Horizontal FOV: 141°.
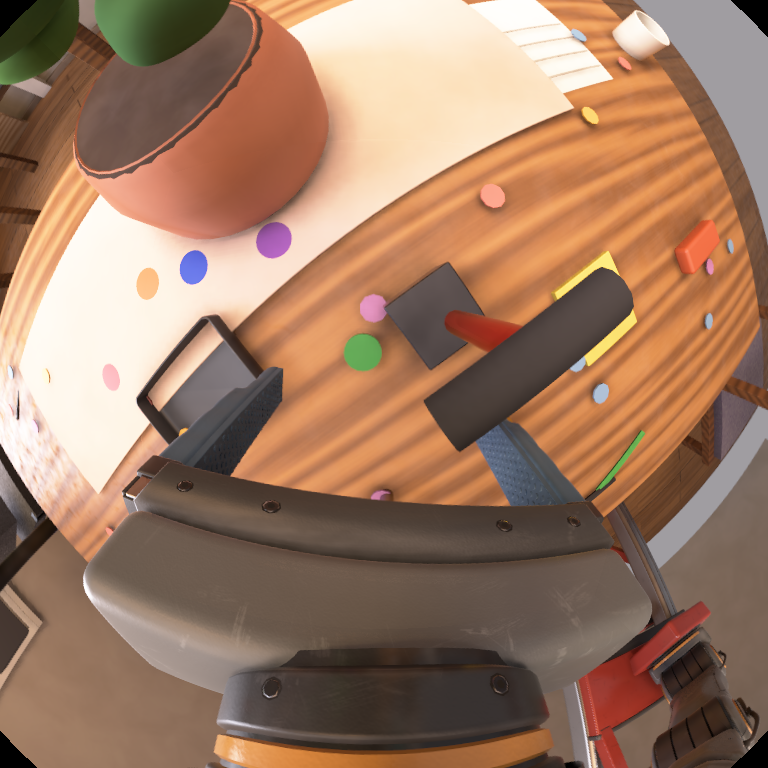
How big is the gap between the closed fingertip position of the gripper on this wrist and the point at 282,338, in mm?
201

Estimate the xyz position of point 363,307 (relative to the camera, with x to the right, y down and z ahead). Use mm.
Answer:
(-23, -86, 341)

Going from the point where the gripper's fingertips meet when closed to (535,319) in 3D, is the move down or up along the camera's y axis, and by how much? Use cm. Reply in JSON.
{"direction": "up", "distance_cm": 3.5}

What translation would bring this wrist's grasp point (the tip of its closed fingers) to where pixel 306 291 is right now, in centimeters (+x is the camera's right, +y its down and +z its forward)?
(-8.6, -11.6, 13.6)

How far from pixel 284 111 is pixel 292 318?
229 mm

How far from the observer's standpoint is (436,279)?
0.947ft

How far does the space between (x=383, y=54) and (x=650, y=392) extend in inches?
26.08

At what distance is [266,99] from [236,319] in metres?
0.249

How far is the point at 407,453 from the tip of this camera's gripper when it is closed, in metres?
0.219

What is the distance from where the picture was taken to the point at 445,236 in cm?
33.1

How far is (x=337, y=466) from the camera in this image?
409mm

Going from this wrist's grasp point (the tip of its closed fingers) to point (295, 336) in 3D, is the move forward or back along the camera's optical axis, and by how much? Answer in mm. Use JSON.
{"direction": "forward", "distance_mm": 150}

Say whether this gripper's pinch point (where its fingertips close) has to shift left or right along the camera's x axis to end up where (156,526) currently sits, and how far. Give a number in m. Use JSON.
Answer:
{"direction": "left", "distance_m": 0.045}

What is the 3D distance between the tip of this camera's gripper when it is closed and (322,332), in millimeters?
179

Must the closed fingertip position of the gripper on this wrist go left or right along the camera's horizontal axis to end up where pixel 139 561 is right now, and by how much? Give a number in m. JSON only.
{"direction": "left", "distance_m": 0.043}

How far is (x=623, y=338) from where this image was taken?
0.374 metres

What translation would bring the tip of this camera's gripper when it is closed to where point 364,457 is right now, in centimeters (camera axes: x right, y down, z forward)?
(-2.2, 8.9, 19.9)

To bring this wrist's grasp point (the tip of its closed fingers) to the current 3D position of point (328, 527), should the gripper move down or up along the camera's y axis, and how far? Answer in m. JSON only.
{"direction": "down", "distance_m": 0.023}

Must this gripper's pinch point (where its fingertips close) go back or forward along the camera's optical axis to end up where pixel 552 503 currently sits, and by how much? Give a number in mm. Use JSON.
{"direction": "back", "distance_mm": 108}

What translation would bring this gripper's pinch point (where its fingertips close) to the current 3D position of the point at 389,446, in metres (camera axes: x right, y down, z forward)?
(0.012, 0.073, 0.195)
